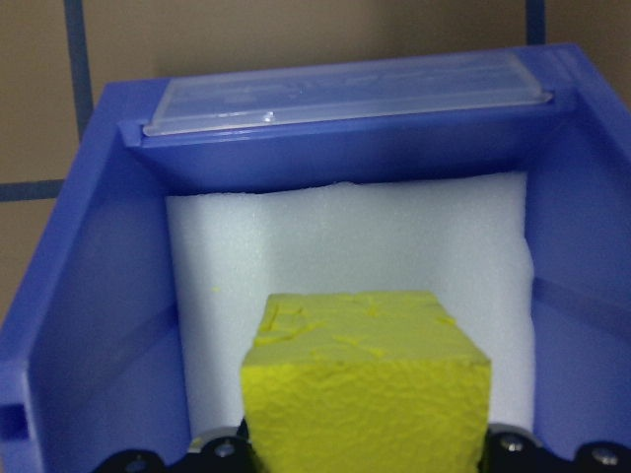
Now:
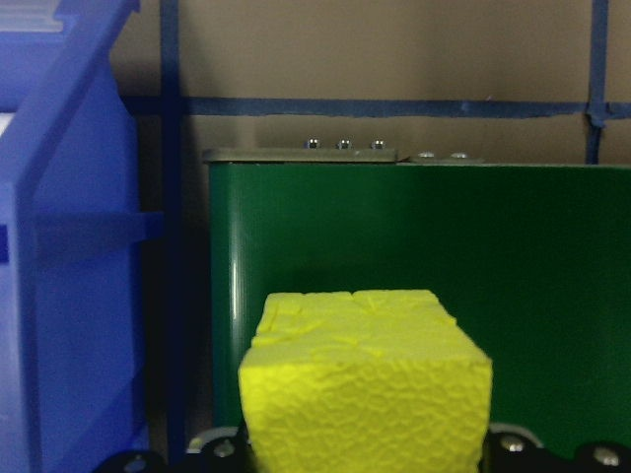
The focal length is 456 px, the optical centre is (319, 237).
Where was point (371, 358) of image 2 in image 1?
moved
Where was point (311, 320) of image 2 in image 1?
moved
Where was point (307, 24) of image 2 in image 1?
out of view
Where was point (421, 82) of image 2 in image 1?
out of view
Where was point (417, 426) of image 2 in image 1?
moved
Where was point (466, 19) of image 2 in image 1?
out of view
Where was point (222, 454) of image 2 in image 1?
on the gripper
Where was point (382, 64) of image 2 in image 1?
out of view
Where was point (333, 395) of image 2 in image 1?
moved
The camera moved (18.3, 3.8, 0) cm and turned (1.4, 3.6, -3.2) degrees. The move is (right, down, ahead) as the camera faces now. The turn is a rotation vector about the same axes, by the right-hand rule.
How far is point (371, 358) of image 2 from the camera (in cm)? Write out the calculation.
In image 1: it moved, so can't triangulate
Depth ~ 11.6 cm
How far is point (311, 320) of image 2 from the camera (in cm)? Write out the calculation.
In image 1: it moved, so can't triangulate
Depth ~ 14.3 cm
